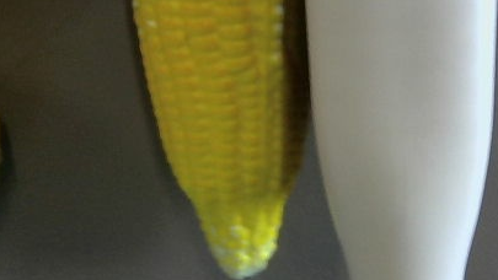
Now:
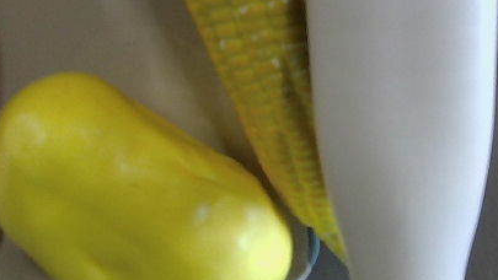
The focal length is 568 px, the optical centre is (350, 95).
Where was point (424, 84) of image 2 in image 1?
moved
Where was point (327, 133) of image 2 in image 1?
moved
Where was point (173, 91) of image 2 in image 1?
out of view
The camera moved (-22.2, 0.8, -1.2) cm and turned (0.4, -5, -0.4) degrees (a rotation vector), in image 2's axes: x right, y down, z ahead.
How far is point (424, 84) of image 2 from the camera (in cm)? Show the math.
In image 1: it moved, so can't triangulate
Depth by eye: about 10.5 cm
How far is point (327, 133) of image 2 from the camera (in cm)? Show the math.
In image 1: it moved, so can't triangulate
Depth by eye: about 11.4 cm
